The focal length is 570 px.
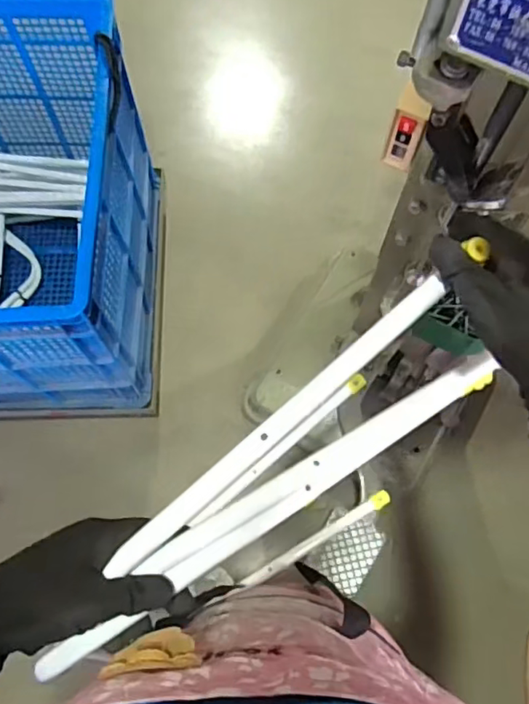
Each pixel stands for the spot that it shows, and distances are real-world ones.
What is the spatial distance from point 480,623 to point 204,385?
924mm

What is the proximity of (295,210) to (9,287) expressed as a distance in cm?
81.7

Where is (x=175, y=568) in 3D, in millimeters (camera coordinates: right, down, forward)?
(-60, 146, 381)

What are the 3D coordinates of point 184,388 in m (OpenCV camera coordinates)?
(-0.235, 0.108, 1.668)

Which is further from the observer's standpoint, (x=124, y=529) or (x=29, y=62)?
(x=29, y=62)

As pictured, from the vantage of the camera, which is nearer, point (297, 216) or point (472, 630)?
point (472, 630)

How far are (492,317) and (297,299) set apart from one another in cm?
124.6

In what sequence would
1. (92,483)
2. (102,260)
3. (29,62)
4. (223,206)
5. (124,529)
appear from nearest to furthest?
1. (124,529)
2. (102,260)
3. (29,62)
4. (92,483)
5. (223,206)

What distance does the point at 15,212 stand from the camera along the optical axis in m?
1.495

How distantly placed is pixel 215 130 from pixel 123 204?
2.752 ft

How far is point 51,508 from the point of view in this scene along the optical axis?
137.0 cm

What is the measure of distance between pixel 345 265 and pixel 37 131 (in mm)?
859

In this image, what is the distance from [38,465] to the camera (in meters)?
1.405

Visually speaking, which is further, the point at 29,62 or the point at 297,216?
the point at 297,216

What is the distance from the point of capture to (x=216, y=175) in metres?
1.829

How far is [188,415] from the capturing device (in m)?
1.645

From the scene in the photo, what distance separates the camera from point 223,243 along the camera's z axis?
1744 mm

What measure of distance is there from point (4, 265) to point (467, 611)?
4.587ft

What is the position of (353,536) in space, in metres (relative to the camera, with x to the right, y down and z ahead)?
(0.188, 0.391, 1.202)

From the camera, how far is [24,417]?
4.631ft

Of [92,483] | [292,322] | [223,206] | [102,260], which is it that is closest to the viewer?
[102,260]

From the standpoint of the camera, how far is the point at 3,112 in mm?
1389

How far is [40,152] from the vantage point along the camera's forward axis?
1.492m
